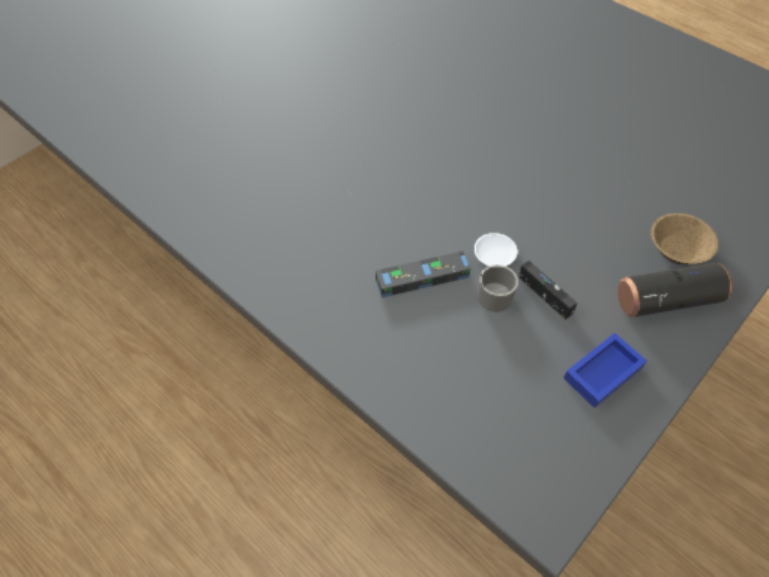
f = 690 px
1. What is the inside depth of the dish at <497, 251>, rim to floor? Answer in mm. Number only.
8
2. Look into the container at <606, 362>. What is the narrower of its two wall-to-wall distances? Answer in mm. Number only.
38
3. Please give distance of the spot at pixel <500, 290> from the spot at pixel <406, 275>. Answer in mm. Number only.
130
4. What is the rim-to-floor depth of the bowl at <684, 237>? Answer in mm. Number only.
25
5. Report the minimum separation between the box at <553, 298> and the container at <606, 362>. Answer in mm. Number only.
58
